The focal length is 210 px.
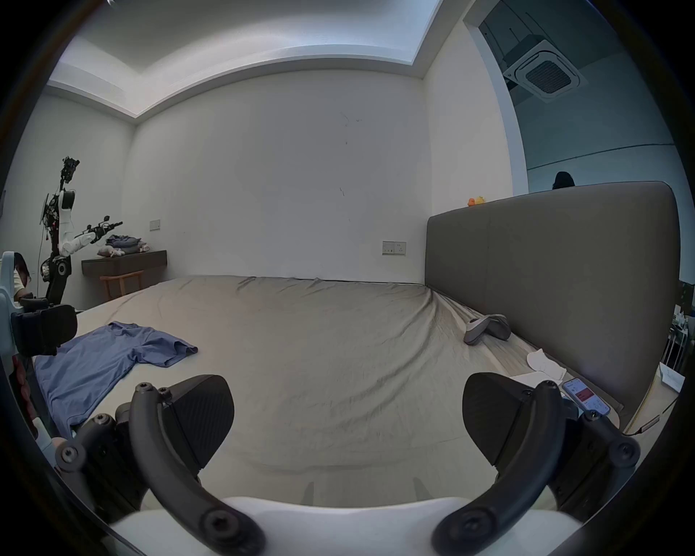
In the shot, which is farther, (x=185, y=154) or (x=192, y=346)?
(x=185, y=154)

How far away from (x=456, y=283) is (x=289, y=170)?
4.396 ft

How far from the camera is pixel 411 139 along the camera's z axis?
131.2cm

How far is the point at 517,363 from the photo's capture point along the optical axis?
40.3 centimetres

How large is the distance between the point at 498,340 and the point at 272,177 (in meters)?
1.632

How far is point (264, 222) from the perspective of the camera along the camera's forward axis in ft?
4.590

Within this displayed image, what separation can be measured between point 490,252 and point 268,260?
1.386 m

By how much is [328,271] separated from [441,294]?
0.791m

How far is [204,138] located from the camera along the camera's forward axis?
122.5 cm

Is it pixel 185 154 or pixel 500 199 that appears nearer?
pixel 500 199

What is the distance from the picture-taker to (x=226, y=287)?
1132 millimetres

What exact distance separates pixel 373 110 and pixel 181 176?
172.2cm

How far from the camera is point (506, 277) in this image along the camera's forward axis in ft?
1.990

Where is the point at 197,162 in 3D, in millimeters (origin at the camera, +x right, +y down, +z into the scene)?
(-1281, -992, 1265)

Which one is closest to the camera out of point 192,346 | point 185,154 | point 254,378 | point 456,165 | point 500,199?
point 254,378

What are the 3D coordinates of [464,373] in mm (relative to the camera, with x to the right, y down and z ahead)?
(280, 229, 408)

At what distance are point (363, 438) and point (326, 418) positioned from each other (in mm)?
74

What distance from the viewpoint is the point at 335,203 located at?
139.7 cm

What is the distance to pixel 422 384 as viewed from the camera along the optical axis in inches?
15.23

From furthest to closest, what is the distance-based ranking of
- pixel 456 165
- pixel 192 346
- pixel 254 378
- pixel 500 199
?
pixel 456 165
pixel 500 199
pixel 192 346
pixel 254 378

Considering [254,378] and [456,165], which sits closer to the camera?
[254,378]

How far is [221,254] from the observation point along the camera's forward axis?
1425 mm

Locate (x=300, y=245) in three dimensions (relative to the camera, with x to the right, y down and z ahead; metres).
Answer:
(-0.335, -0.235, 1.440)
